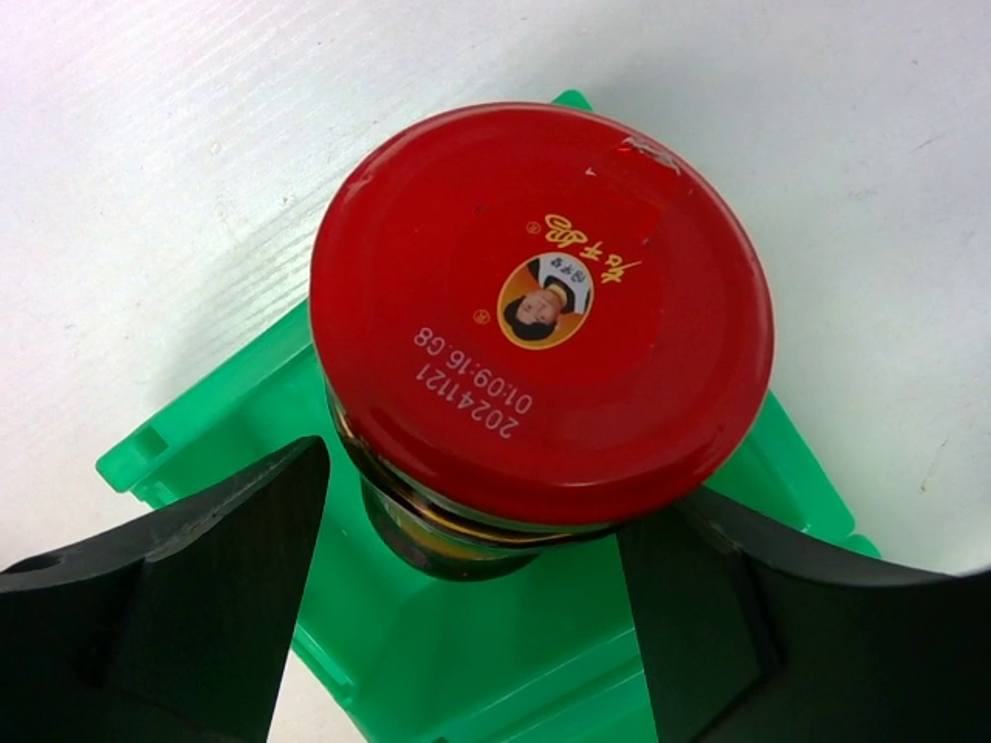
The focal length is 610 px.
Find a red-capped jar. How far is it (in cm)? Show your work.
Pixel: (542, 302)
Endpoints: (331, 399), (743, 234)
Size in pixels = sqrt((743 - 331)**2 + (399 - 234)**2) = 444 px
Real size ~ 7.0 cm
Distance = focal length * real size / size in pixels = 610 * 7.0 / 444 = 9.6 cm
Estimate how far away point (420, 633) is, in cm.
21.7
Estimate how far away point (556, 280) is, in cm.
9.1
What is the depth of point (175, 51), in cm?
18.4
